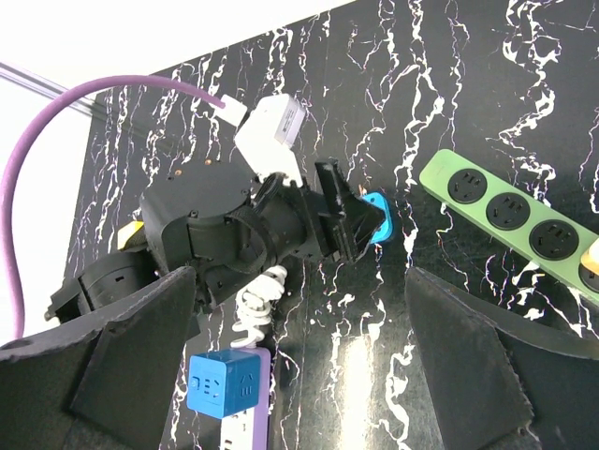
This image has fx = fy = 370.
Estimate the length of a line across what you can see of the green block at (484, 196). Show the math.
Physical size ≈ 16.0 cm
Edges: (430, 161), (579, 258)
Size in the image = √((579 - 430)² + (258 - 161)²) = 178 px
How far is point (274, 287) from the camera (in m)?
0.449
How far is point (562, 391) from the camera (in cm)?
6.0
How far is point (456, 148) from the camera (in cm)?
40.7
